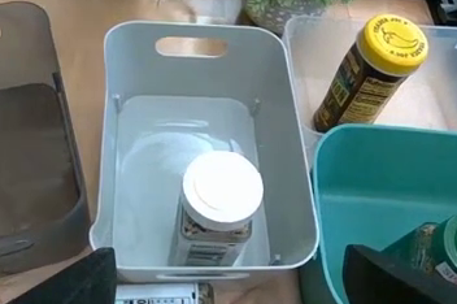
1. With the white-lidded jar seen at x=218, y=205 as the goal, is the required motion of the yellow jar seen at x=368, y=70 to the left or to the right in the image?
left
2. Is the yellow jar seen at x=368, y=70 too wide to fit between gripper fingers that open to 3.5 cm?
yes
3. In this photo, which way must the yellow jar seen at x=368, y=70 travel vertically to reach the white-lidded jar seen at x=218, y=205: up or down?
down
